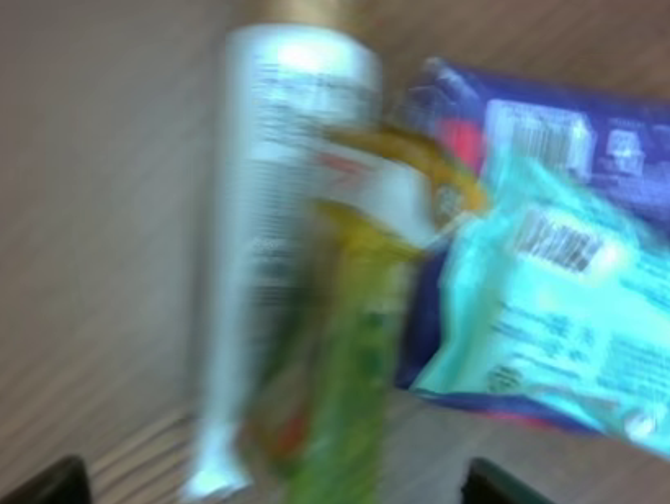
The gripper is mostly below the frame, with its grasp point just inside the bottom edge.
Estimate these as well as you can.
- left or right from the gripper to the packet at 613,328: right
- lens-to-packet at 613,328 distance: 172 mm
